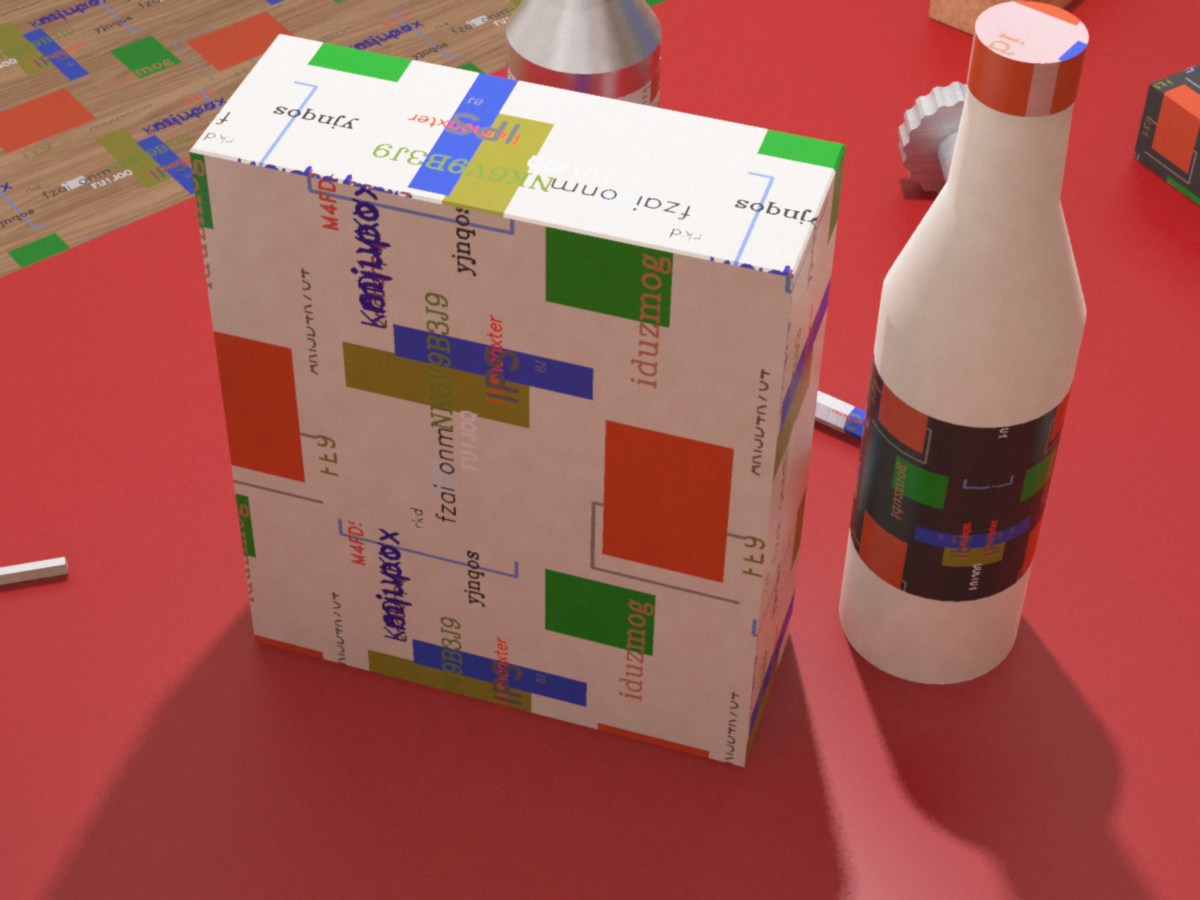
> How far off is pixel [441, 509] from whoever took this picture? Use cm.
Approx. 66.1 cm
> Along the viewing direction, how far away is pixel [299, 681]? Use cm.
Approx. 72.2 cm
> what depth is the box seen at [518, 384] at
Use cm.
Approx. 61.7 cm
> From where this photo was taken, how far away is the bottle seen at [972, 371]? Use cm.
Approx. 63.2 cm
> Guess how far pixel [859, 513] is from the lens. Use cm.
Approx. 70.3 cm
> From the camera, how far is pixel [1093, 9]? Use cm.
Approx. 102.5 cm
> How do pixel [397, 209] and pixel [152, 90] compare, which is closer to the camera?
Pixel [397, 209]
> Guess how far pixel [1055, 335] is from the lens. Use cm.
Approx. 63.2 cm
